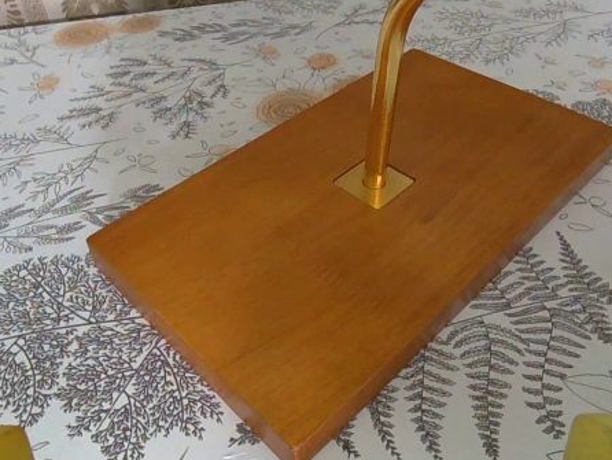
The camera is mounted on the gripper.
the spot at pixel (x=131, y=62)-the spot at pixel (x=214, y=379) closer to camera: spot at pixel (x=214, y=379)
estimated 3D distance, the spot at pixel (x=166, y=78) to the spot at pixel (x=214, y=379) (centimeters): 21.9
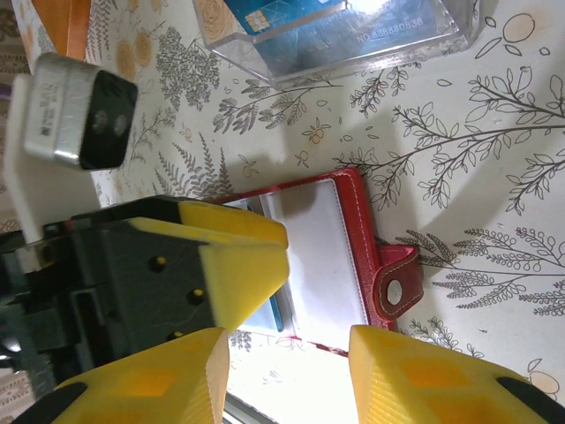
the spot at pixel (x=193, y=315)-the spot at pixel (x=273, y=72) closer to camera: spot at pixel (x=193, y=315)
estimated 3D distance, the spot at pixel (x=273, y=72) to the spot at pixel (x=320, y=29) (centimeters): 4.9
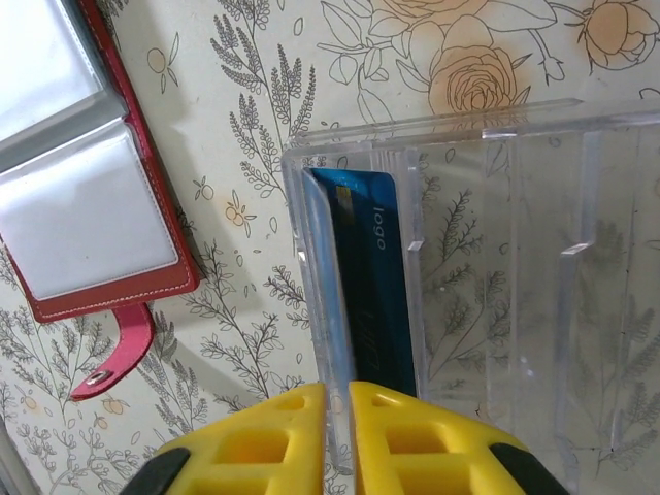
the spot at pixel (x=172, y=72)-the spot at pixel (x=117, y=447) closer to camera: spot at pixel (x=172, y=72)
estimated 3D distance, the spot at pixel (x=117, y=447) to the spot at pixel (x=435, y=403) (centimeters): 19.4
